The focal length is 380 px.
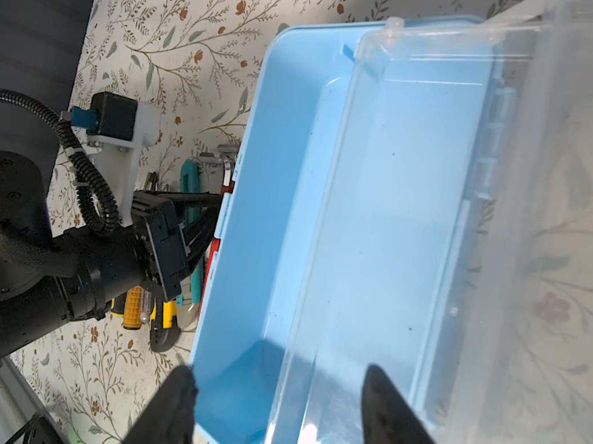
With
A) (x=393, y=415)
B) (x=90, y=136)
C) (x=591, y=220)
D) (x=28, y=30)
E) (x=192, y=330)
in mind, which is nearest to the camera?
(x=393, y=415)

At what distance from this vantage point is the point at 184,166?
16.02 inches

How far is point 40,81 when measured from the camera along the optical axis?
618 millimetres

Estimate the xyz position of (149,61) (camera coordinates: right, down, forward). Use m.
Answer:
(-0.200, -0.204, 0.486)

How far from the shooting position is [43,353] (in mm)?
573

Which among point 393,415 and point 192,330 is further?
point 192,330

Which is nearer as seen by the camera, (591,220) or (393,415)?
(393,415)

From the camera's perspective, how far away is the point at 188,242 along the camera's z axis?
1.070 ft

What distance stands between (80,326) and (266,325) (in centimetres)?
32.6

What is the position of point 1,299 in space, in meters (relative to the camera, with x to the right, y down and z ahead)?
(-0.166, 0.040, 0.214)

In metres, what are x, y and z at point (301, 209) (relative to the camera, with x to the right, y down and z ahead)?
(0.003, -0.011, 0.321)

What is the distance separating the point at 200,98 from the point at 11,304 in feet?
0.87

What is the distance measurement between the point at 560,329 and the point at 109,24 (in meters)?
0.66

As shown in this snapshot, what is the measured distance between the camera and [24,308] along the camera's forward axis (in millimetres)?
238

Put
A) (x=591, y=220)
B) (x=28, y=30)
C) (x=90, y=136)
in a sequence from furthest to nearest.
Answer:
(x=28, y=30) → (x=90, y=136) → (x=591, y=220)

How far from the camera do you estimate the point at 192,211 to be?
0.35 meters

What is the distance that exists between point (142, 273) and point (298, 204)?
0.13 meters

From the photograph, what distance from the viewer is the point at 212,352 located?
0.994 ft

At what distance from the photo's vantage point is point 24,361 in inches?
24.01

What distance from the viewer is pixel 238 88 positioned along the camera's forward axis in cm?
38.1

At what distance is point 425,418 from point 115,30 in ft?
2.00

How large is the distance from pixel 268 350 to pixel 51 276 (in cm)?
17.4

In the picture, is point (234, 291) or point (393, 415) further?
point (234, 291)
